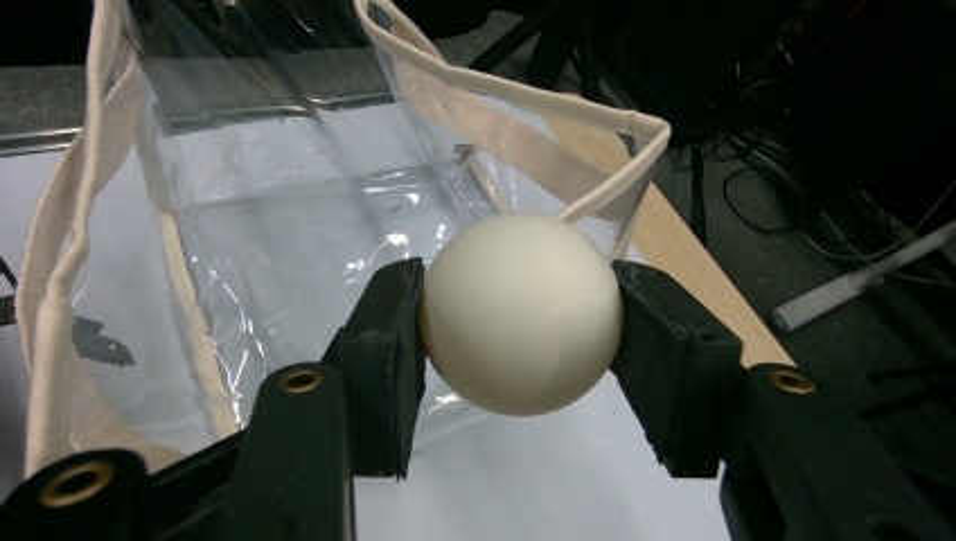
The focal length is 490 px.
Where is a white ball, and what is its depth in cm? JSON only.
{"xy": [521, 309], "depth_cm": 8.2}
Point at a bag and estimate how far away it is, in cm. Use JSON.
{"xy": [264, 174], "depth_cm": 36.9}
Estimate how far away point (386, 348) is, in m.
0.07
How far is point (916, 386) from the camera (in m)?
1.30
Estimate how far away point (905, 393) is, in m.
1.28
